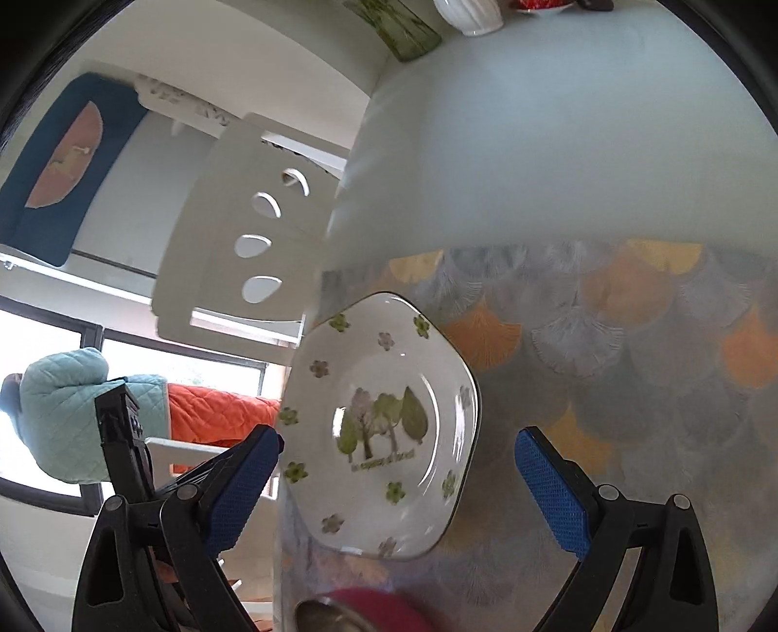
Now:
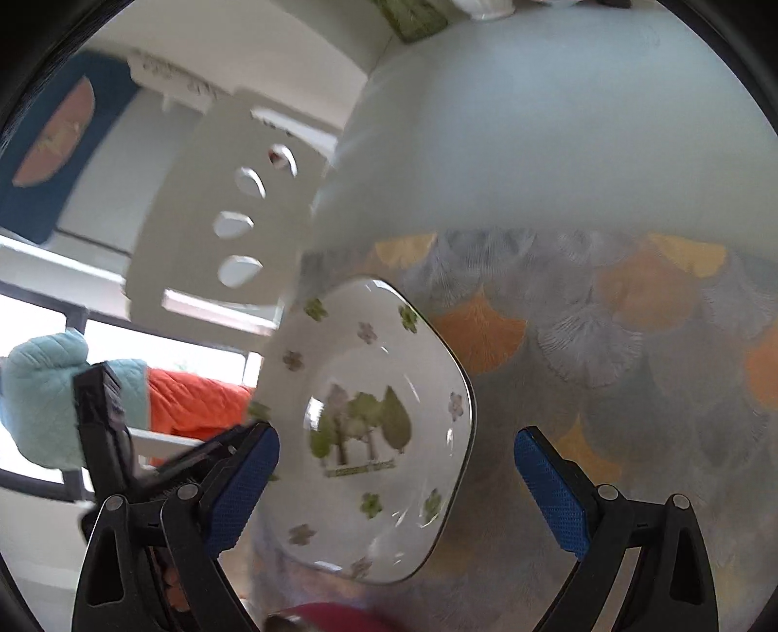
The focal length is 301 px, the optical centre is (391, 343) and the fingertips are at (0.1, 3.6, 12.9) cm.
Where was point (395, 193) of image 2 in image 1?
[404, 213]
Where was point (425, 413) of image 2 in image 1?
[439, 407]
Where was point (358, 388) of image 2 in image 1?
[379, 389]
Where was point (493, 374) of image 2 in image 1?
[495, 370]
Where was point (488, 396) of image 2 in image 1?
[491, 389]
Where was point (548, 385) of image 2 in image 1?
[542, 377]
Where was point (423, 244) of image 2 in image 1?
[431, 261]
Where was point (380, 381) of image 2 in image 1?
[399, 382]
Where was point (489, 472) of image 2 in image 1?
[496, 454]
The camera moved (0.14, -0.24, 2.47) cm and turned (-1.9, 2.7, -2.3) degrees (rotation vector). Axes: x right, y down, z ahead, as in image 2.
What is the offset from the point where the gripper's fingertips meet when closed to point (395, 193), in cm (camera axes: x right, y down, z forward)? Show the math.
Same point in image 1: (404, 213)
Lens distortion: too large to triangulate
Estimated depth ≈ 20.1 cm
Right of the camera ≈ 0.3 cm
Down from the camera ≈ -11.0 cm
From the fingertips = (right, down, depth) − fingertips = (0.3, -11.0, 20.1) − (0.1, 3.6, 12.9) = (0.2, -14.6, 7.2) cm
If I closed now, would that point be between the fingertips? no
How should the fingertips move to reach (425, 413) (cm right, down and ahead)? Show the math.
Same point in image 1: (439, 407)
Lens distortion: small
With the camera's turn undone = (439, 407) rotated by (1.9, -2.7, 2.3) degrees = (422, 398)
Parallax in y = 398 − 413 = -15 px
Pixels from centre = 398 − 343 = 55 px
Depth = (focal length × move down − pixels from centre × move ahead) / parallax = (301 × (-0.24) − 55 × 2.47) / (-15) = (-72.24 − 135.85) / (-15) = -208.09 / (-15) = 13.9 cm
Right of the camera = (x − centre x) × depth / focal length = (425 − 391) × 13.9 / 301 = 1.6 cm
Down from the camera = (y − centre y) × depth / focal length = (413 − 343) × 13.9 / 301 = 3.2 cm
From the fingertips = (right, down, depth) − fingertips = (1.6, 3.2, 13.9) − (0.1, 3.6, 12.9) = (1.5, -0.4, 1.0) cm
If I closed now, would that point be between the fingertips? maybe
